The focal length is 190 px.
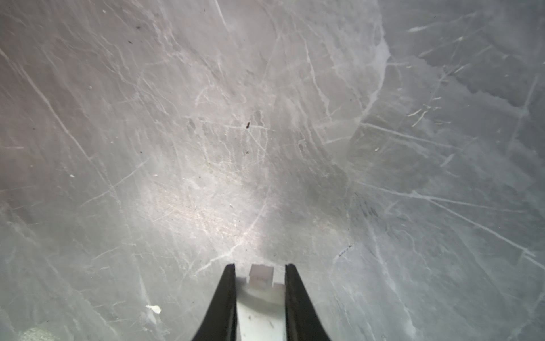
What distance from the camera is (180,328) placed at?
0.559ft

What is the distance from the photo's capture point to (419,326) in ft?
0.50

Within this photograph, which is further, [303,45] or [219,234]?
[219,234]

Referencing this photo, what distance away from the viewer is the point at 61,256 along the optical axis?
0.17m

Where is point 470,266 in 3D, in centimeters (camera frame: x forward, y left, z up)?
(14.4, -15.4, -7.1)

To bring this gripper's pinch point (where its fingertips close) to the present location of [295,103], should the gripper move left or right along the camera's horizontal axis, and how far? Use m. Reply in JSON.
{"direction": "right", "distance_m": 0.022}

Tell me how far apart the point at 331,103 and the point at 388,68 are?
4.2 centimetres

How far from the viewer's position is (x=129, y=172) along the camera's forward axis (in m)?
0.15

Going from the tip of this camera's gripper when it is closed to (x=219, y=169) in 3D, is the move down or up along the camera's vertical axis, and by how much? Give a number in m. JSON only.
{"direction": "up", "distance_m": 0.047}

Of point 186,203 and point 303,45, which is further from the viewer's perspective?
point 186,203

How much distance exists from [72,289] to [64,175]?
0.10 m

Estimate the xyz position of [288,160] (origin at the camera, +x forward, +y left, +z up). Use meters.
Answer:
(0.143, -0.017, 0.003)

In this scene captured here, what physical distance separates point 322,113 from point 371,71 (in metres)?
0.04

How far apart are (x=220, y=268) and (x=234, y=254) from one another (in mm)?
17

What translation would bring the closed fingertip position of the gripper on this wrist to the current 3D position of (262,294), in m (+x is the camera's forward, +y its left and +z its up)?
(-0.011, 0.000, -0.003)

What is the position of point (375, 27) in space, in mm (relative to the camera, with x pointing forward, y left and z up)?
(127, -73, 86)

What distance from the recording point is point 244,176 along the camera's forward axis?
147 millimetres

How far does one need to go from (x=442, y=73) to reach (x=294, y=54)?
0.10 meters

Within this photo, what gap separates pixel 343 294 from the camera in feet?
0.51

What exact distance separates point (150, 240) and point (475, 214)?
0.25 metres

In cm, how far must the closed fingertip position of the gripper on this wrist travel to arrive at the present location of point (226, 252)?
7.2

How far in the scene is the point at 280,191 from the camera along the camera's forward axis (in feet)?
0.48

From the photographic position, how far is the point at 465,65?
0.414 feet

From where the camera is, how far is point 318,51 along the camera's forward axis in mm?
132
